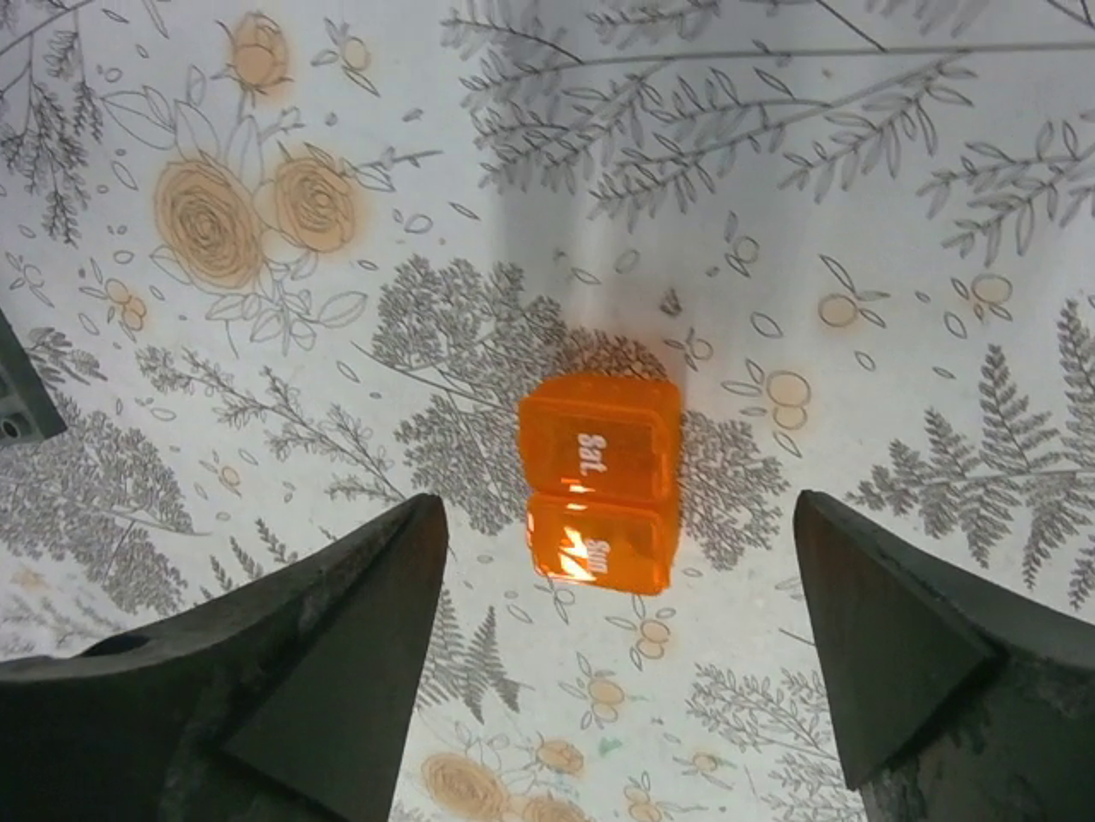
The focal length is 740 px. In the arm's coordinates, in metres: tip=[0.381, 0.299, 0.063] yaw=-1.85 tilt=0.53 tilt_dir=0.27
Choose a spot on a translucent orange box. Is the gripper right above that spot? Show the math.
Translucent orange box: pixel (597, 440)
Spot straight below the gripper: (666, 430)
Offset right in the picture ≈ -0.017 m
Offset up in the picture ≈ -0.004 m
Picture right, in the arm's axes = (cos(yaw), sin(yaw)) = (cos(-1.85), sin(-1.85)) = (-0.276, -0.961)
Picture up, in the arm's axes = (-sin(yaw), cos(yaw)) = (0.961, -0.276)
Move = offset right × picture right + offset up × picture up = -0.017 × (-0.276, -0.961) + (-0.004) × (0.961, -0.276) = (0.001, 0.017) m
Goal = tip + move = (0.381, 0.299) + (0.001, 0.017) = (0.382, 0.316) m
Length of the move = √(0.001² + 0.017²) = 0.017 m
Lined up (within 0.02 m)? 0.017 < 0.02, so yes
